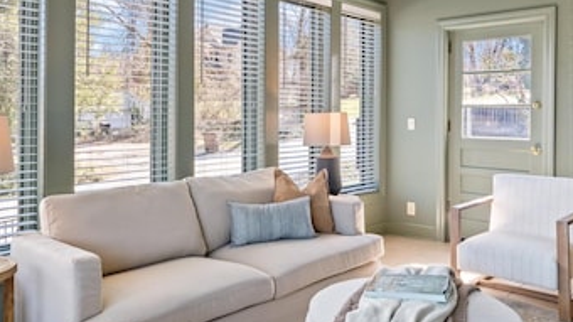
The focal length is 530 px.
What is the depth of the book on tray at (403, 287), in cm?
224.9
